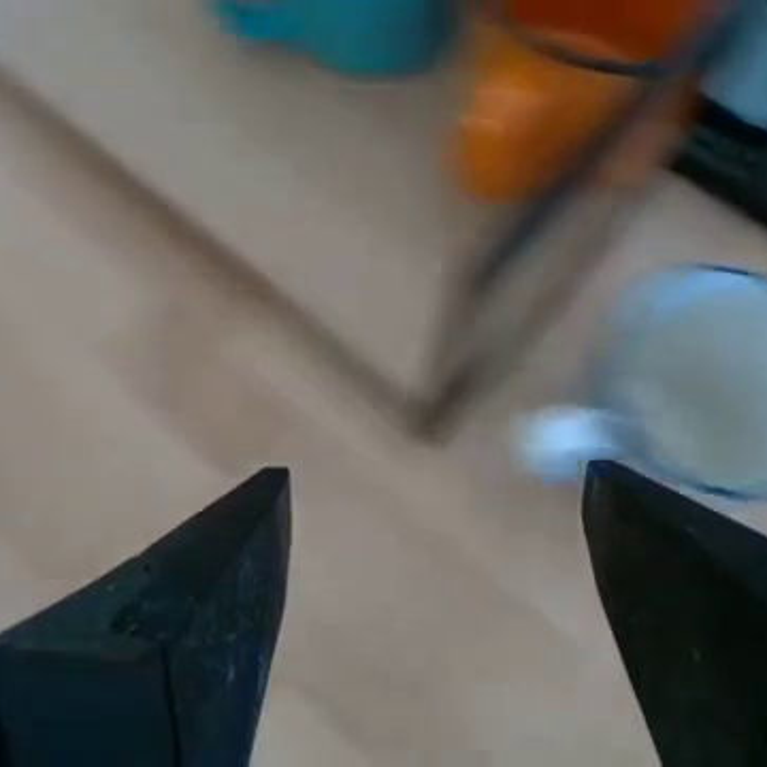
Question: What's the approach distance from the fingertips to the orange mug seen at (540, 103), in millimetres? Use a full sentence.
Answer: Only counting the approach direction, the orange mug seen at (540, 103) is forward of the fingertip plane by 211 millimetres.

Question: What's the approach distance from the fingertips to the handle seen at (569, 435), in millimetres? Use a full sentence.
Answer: Only counting the approach direction, the handle seen at (569, 435) is forward of the fingertip plane by 218 millimetres.

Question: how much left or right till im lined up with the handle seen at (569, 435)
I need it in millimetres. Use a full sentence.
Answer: The off-center distance of the handle seen at (569, 435) from the gripper centerline is 87 millimetres right.

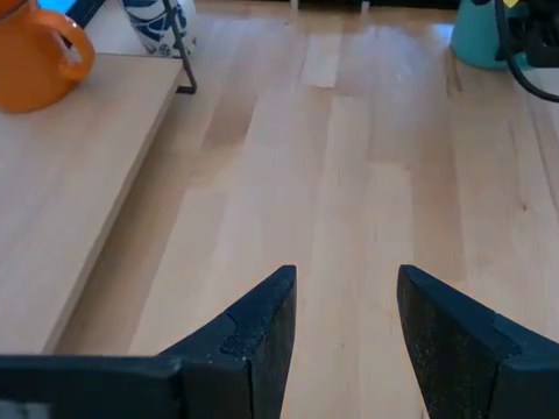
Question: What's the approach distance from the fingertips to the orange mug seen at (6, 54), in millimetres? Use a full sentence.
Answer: Only counting the approach direction, the orange mug seen at (6, 54) is forward of the fingertip plane by 282 millimetres.

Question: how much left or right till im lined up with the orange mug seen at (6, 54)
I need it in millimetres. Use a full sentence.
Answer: The off-center distance of the orange mug seen at (6, 54) from the gripper centerline is 297 millimetres left.

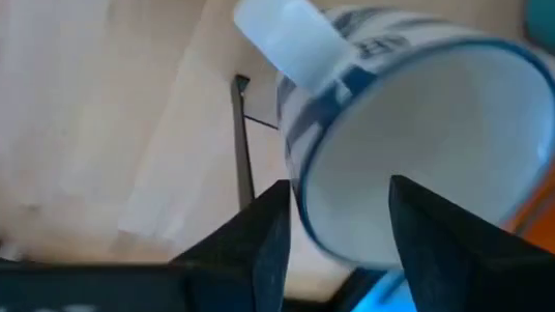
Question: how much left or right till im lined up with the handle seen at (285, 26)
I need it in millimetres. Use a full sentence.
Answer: The off-center distance of the handle seen at (285, 26) from the gripper centerline is 14 millimetres left.

